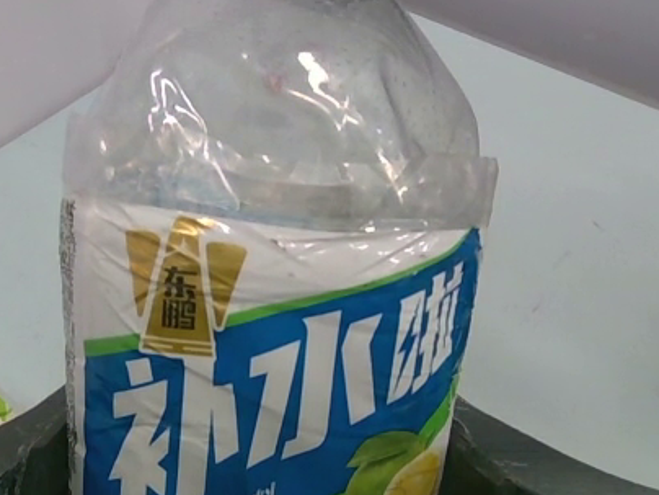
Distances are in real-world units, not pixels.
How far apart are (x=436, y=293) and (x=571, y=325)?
450mm

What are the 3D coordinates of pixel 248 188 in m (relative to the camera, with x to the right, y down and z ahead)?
(-0.011, -0.008, 0.084)

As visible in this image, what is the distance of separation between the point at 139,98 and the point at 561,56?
29.86 inches

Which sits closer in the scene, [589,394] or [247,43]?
[247,43]

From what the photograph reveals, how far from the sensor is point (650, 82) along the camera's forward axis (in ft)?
2.339

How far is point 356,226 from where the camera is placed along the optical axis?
8.6 cm

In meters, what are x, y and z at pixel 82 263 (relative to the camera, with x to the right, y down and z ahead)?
(-0.033, 0.002, 0.082)

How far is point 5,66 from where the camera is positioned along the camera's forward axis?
636 mm

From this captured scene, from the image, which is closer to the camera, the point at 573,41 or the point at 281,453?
the point at 281,453

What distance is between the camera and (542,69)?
70.5 cm

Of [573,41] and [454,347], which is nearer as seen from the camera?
[454,347]

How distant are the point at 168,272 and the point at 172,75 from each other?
0.030 meters

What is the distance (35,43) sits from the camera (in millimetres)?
649

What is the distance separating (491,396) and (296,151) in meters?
0.413

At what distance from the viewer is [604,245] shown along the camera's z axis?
54.8cm

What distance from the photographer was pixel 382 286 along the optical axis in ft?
0.271

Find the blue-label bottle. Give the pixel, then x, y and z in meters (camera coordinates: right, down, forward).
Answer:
(273, 389), at (-0.007, 0.019, 0.082)

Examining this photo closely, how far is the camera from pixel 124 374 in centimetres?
8.2
